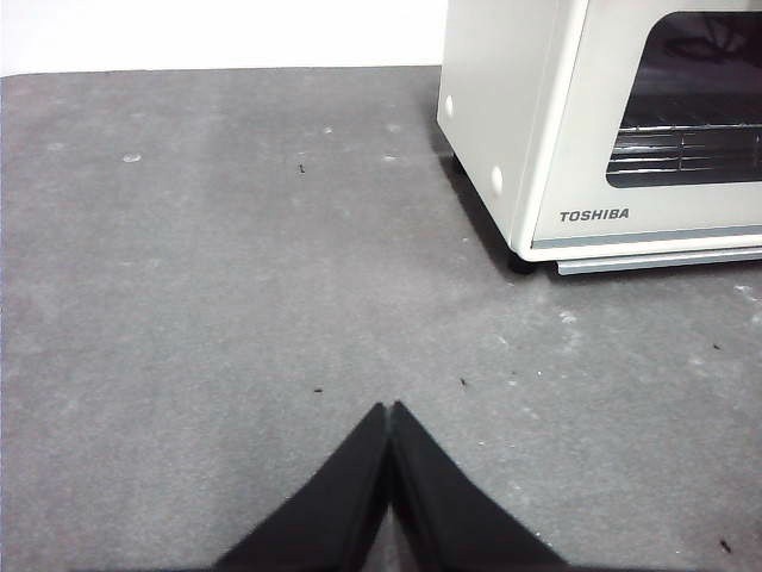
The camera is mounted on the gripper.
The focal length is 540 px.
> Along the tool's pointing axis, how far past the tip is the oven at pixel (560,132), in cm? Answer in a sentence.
The remaining forward travel before the fingers are even with the oven at pixel (560,132) is 17.4 cm.
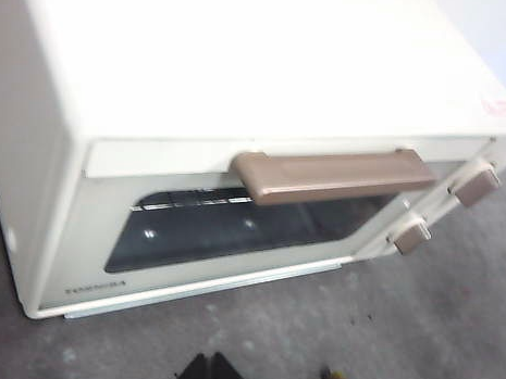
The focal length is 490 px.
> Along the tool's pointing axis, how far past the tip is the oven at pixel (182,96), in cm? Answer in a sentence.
The remaining forward travel before the fingers are even with the oven at pixel (182,96) is 13.1 cm.
